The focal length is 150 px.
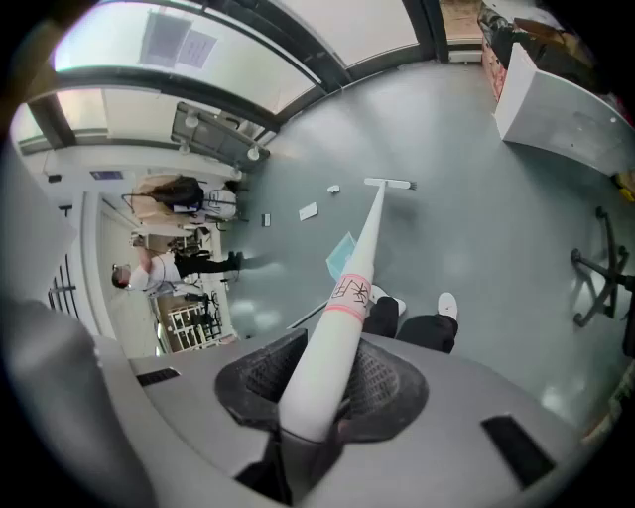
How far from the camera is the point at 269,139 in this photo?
1.594 metres

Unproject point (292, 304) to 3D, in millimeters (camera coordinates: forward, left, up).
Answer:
(1503, 284, -526)

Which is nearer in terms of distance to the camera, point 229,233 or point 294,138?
point 294,138

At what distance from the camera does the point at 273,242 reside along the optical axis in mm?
1634

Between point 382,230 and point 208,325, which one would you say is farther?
point 208,325

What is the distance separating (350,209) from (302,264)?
654mm

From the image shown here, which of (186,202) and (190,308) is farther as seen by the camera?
(190,308)

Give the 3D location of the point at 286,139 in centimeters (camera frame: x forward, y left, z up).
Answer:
(140.7, 36.8, 126.8)

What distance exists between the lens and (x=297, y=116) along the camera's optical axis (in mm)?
1283

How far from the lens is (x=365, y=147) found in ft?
2.961

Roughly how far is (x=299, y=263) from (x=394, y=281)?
842mm

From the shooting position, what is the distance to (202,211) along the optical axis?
5.280 ft

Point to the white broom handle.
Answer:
(337, 339)

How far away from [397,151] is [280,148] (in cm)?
128.9

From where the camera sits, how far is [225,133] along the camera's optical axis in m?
1.231

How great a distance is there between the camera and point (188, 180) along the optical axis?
4.117ft

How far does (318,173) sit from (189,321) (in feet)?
24.514

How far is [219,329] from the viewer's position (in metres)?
4.882
